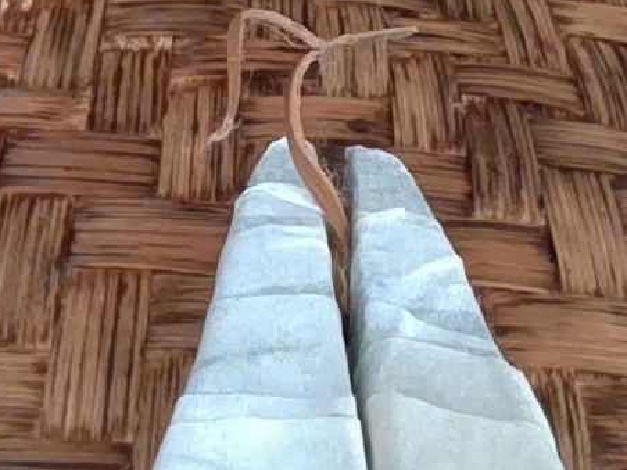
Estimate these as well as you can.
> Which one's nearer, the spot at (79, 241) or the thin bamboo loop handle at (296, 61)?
The nearer one is the spot at (79, 241).
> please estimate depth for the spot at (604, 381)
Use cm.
Depth: 16.2 cm.
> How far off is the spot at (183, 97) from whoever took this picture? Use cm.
The camera is 18.2 cm from the spot at (183, 97).
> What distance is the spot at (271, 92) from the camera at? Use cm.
Estimated at 18.5 cm.
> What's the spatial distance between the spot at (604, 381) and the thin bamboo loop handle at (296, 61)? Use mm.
Around 88 mm, point to point.
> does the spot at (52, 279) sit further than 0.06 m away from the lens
Yes
